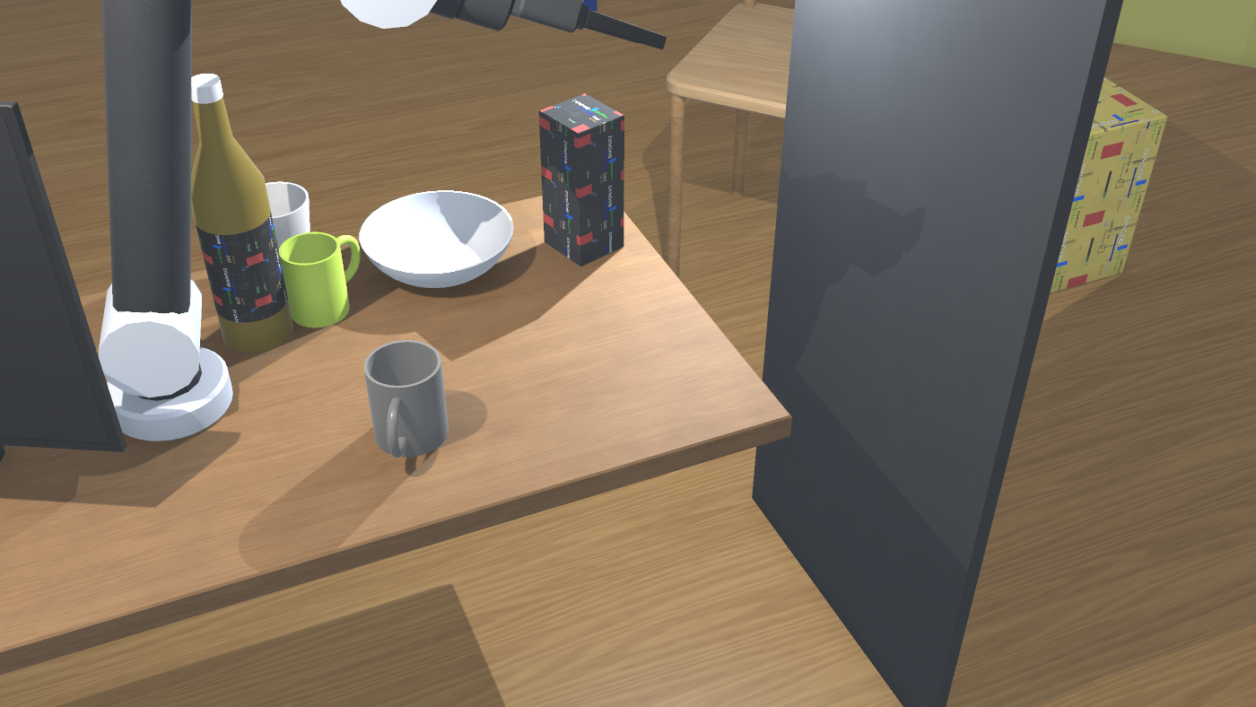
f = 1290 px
In this image, the depth of the mug at pixel (318, 280) is roughly one hundred thirty-nine centimetres.
The distance separating the mug at pixel (318, 280) and the box at pixel (582, 178) is roughly thirty-one centimetres.
Along the camera's viewing axis, the surface at (96, 325) is one hundred forty-three centimetres out.
The distance from the camera to the box at pixel (582, 178) is one hundred forty-five centimetres.
The surface at (118, 178) lies at roughly one hundred fourteen centimetres from the camera.
Of the bowl at pixel (437, 238) and the surface at (1240, 142), the one in front from the camera's view is the bowl at pixel (437, 238).
